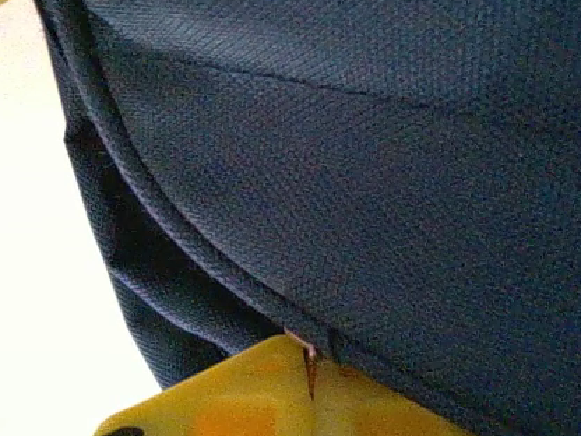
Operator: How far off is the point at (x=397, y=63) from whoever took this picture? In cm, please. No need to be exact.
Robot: 7 cm
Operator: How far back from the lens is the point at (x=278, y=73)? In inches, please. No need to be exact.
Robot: 3 in
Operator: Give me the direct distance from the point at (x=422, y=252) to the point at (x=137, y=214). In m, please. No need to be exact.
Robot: 0.07 m
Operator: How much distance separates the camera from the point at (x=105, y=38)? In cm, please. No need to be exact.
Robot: 10 cm
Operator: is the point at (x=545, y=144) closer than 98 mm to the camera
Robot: yes
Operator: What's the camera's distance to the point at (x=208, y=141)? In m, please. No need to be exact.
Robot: 0.09 m
